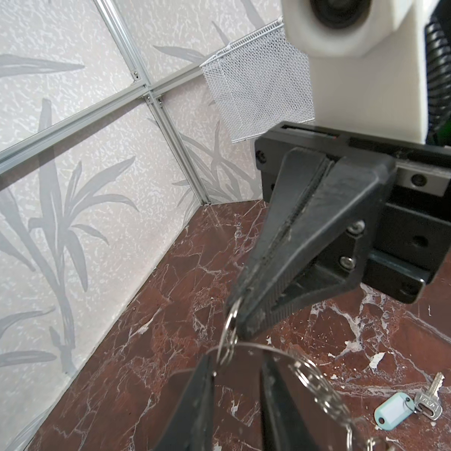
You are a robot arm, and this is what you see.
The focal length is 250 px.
> Would a 9.1 inches advance of the TCP along its approach vector fall short of the white-tagged key at (429,406)?
a. Yes
b. No
b
> vertical offset of the white-tagged key at (429,406) from the tool axis in the gripper's own frame?
a. up by 8 inches
b. down by 8 inches
b
> By how much, and which way, is the white-tagged key at (429,406) off to the side of the gripper?
a. left by 9 inches
b. right by 9 inches
b
